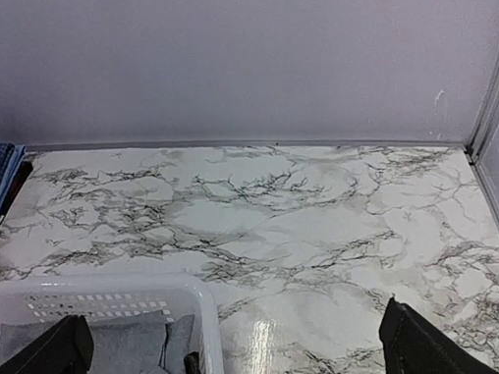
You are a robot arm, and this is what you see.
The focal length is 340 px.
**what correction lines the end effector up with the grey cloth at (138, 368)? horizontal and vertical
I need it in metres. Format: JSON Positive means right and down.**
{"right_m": -0.080, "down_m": 0.188}

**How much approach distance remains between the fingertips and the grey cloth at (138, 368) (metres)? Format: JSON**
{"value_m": 0.093}

